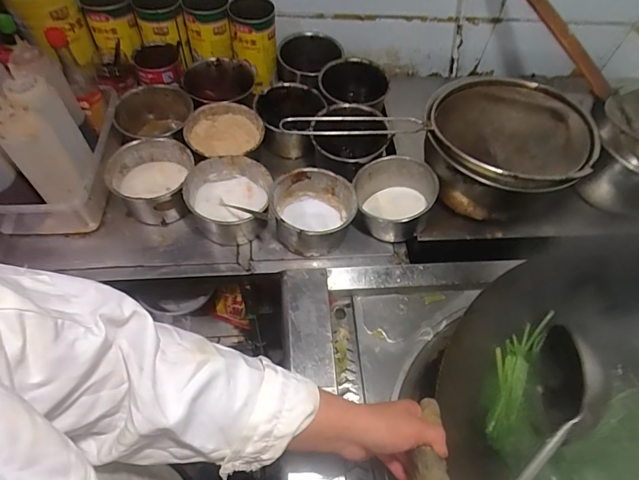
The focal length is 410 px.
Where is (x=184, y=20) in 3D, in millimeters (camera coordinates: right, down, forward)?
(-283, -460, 874)

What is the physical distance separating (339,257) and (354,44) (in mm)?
577

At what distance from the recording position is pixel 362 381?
67.3 cm

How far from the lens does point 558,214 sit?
823 mm

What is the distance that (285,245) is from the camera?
0.747 m

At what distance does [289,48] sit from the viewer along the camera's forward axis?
906 mm

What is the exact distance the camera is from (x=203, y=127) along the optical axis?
2.773 feet

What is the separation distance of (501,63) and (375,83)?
425 millimetres

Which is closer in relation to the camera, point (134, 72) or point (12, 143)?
point (12, 143)

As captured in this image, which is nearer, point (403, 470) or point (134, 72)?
point (403, 470)

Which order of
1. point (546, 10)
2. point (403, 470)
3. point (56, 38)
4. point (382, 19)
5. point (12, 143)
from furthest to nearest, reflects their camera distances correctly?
point (382, 19)
point (546, 10)
point (56, 38)
point (12, 143)
point (403, 470)

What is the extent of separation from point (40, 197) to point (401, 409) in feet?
2.163

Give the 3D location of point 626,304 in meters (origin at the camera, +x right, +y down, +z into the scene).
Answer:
(0.367, 0.077, 0.482)

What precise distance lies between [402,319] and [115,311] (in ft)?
1.727

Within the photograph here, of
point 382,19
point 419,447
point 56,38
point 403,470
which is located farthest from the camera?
point 382,19

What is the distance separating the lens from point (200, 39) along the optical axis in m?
0.901

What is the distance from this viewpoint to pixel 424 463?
411 mm

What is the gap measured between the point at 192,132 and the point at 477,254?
24.17 inches

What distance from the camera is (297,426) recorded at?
1.221 feet

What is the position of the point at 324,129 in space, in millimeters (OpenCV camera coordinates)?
(10, -193, 716)

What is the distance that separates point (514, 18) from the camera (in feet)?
3.265

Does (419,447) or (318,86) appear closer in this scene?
(419,447)

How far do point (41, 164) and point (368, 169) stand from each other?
1.784 feet
